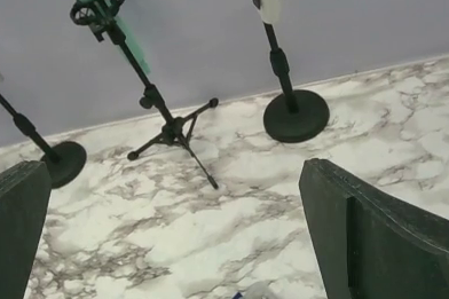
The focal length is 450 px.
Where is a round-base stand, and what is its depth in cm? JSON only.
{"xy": [286, 126], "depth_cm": 74.1}
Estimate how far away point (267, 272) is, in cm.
60.3
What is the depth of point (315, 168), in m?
0.134
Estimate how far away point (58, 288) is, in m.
0.708
